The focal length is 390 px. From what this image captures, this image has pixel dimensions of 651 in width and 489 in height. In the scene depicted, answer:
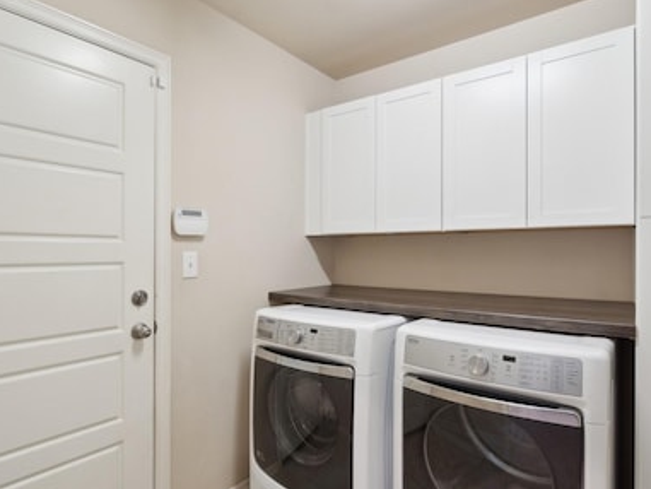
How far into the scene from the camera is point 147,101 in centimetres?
167

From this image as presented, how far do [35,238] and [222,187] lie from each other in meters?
0.81

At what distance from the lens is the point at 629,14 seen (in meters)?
1.70

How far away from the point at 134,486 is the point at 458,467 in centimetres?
129

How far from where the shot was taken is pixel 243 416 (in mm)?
2035

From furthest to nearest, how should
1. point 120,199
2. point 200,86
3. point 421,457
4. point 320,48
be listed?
point 320,48
point 200,86
point 120,199
point 421,457

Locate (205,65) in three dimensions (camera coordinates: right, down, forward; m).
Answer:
(-0.56, -0.85, 1.91)

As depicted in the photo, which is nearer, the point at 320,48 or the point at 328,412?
the point at 328,412

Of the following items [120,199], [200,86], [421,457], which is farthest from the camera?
[200,86]

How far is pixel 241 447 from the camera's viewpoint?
2034 mm

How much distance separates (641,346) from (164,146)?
6.34 ft

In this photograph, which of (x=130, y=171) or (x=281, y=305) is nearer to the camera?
(x=130, y=171)

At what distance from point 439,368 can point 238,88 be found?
1.67 m

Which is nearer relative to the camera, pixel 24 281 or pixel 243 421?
pixel 24 281

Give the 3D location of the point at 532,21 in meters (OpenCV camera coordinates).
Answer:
(1.06, -1.13, 1.95)

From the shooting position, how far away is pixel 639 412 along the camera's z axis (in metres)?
1.20

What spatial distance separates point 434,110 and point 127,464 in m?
2.08

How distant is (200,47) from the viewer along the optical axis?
1.89 metres

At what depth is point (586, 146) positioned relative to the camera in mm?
1497

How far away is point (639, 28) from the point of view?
1229 millimetres

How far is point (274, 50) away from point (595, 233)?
1.94 metres

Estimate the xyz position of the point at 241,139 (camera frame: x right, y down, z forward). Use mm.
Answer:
(-425, -544, 2066)

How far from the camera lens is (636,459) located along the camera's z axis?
1198 mm
